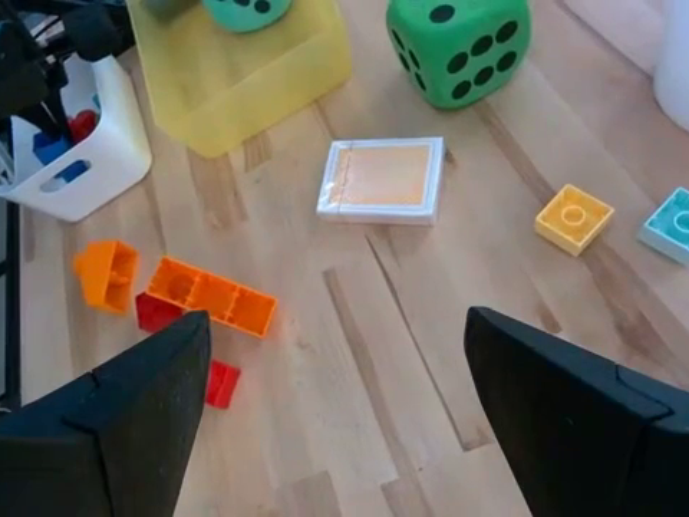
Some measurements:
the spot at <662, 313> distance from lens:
29.0 centimetres.
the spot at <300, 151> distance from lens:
42.1 centimetres.
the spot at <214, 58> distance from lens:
50.7 centimetres.
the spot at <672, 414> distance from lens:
6.5 centimetres.
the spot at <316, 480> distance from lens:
31.4 centimetres.
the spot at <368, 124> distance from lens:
40.8 centimetres.
